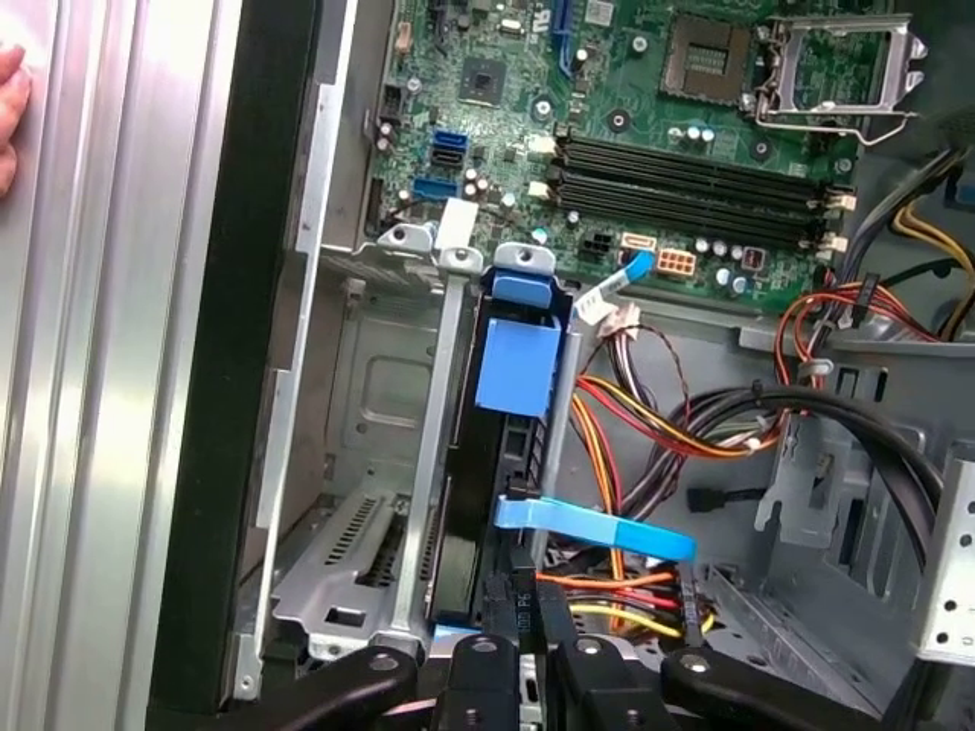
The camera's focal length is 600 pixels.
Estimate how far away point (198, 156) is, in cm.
32.3
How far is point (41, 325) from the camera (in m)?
0.327
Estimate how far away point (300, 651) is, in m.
0.171
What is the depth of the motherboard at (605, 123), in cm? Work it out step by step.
Real span: about 24.3 cm
Opposite edges: (383, 89), (856, 162)
Span in pixels = sqrt((856 - 383)^2 + (162 - 89)^2) = 479 px
Distance from the camera = focal length * real span / span in pixels = 600 * 24.3 / 479 = 30.4 cm
